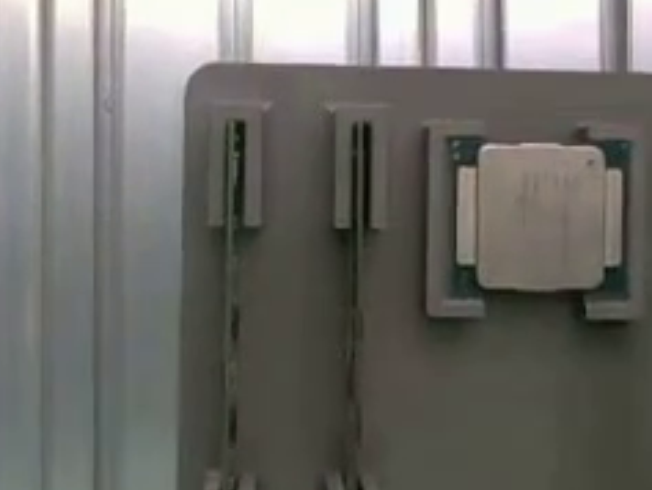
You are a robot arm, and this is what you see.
Looking at the gripper camera image, is the square silver processor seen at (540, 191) wider than 5 centimeters? Yes or no? Answer: no
which direction does the square silver processor have to move sideways to be centered in the pic? Answer: left
